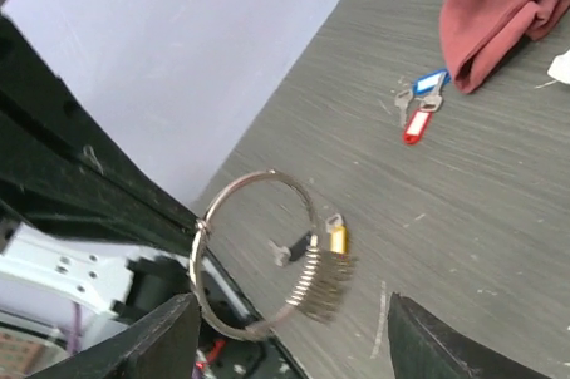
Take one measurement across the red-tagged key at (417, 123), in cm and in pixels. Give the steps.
Actual span ≈ 4.3 cm
Endpoints: (407, 143), (425, 110)
Span in pixels = √((425 - 407)² + (143 - 110)²) = 38 px
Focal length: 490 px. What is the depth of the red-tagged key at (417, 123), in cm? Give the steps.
Distance = focal length · actual span / span in pixels = 490 · 4.3 / 38 = 55.4 cm
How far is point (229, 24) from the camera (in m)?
0.78
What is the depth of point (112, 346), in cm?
10.0
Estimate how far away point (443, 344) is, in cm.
10.1
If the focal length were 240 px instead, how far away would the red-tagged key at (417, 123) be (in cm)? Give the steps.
Distance = focal length · actual span / span in pixels = 240 · 4.3 / 38 = 27.2 cm
